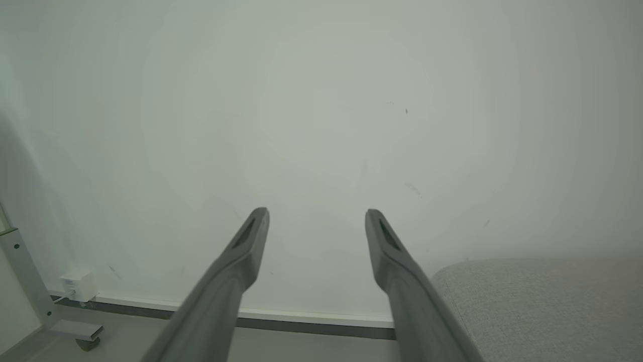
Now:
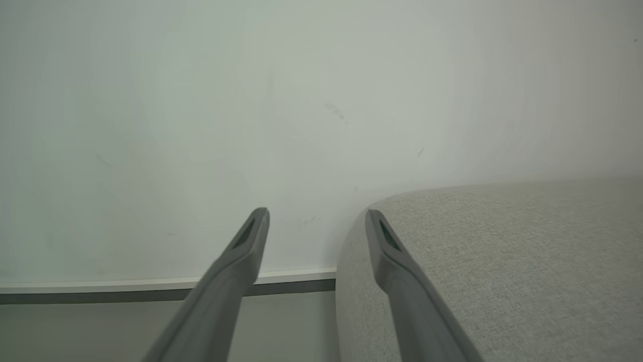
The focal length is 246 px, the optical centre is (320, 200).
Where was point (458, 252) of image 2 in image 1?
[519, 316]
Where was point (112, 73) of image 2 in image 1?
[258, 161]
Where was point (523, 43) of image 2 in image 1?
[578, 138]
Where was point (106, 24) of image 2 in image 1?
[259, 132]
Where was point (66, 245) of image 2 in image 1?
[196, 275]
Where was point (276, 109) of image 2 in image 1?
[367, 188]
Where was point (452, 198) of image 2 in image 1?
[516, 271]
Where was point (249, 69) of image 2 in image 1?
[351, 161]
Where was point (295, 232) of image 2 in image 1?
[372, 282]
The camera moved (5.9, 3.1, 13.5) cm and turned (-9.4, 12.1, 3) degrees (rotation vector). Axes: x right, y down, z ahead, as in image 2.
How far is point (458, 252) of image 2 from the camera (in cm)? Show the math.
In image 1: (519, 316)
Lens distortion: too large to triangulate
Depth by eye ≈ 22.3 cm
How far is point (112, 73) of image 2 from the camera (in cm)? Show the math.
In image 1: (258, 161)
Lens distortion: too large to triangulate
Depth by eye ≈ 36.3 cm
